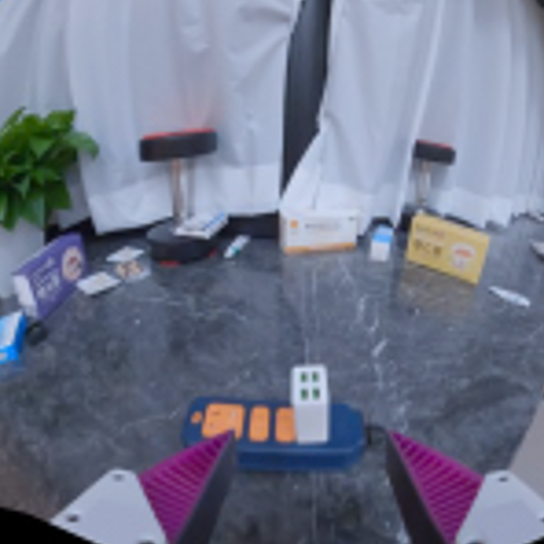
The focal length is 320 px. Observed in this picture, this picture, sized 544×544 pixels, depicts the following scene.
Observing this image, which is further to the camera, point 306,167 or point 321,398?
point 306,167

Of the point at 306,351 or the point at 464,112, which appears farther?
the point at 464,112

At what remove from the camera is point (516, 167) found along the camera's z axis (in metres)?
0.89

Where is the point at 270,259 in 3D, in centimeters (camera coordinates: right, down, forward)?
(-0.4, -2.7, 66.6)

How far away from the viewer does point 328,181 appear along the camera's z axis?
712mm

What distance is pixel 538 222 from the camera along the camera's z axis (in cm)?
126.1

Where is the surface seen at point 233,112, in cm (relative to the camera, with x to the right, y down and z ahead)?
(-8.8, -33.3, 60.6)

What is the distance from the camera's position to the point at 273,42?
0.54m

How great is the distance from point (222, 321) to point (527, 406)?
1.471 feet

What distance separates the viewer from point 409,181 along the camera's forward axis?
86.1 cm

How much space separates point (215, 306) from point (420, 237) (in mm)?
442

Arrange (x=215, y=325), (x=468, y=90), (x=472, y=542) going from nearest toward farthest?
(x=472, y=542) < (x=215, y=325) < (x=468, y=90)

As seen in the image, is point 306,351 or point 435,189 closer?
point 306,351

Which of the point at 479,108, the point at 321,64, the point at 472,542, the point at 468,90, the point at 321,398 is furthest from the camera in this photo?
the point at 479,108

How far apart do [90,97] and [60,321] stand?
0.46 meters

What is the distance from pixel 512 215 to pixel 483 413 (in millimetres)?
1386

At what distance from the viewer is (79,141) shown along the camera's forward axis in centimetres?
54.2

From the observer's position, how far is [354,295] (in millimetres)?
532

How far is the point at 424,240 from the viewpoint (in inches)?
24.64

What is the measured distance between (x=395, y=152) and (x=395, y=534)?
78.6cm

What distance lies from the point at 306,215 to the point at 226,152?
226mm

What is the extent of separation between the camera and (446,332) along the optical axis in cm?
43.6

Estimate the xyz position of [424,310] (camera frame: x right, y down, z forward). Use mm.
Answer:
(253, 60, 492)
